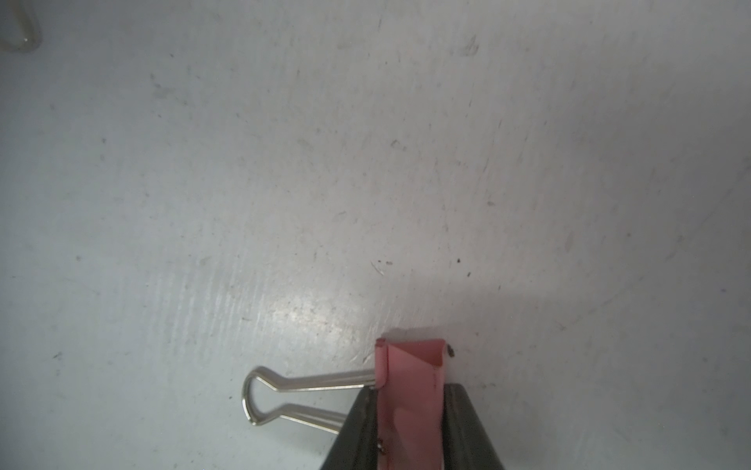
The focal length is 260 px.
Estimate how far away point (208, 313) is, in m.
0.101
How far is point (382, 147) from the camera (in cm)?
9.1
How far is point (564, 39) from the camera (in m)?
0.083
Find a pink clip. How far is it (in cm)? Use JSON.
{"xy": [410, 374], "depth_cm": 8.1}
